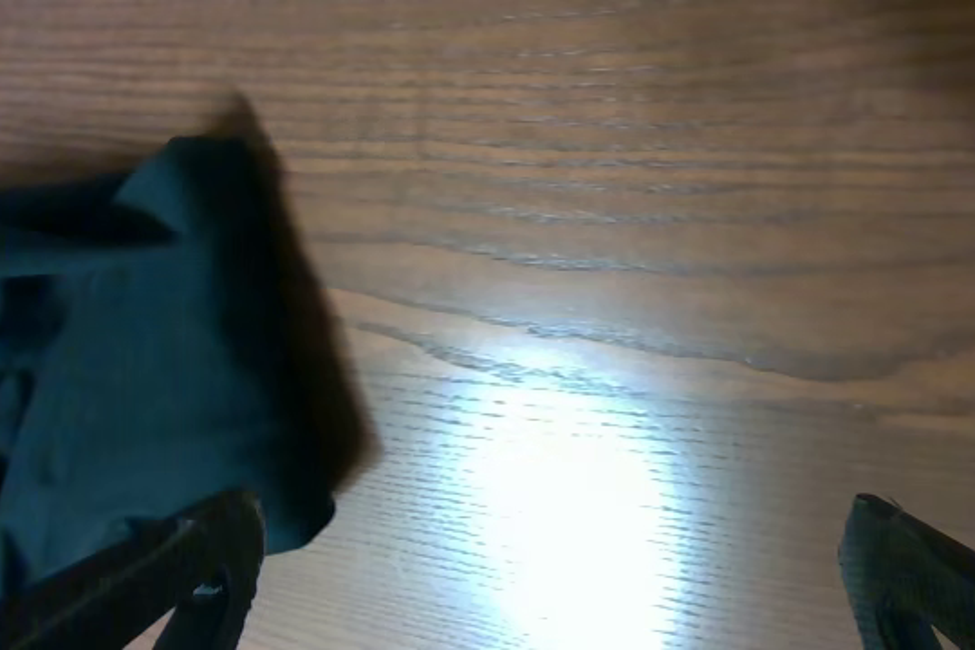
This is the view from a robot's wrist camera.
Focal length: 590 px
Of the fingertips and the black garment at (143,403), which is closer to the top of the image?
the black garment at (143,403)
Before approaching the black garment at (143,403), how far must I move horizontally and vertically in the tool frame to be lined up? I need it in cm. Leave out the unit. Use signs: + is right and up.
[-15.5, -4.8]
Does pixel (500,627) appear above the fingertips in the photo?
no
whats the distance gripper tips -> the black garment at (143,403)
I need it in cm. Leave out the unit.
19.9
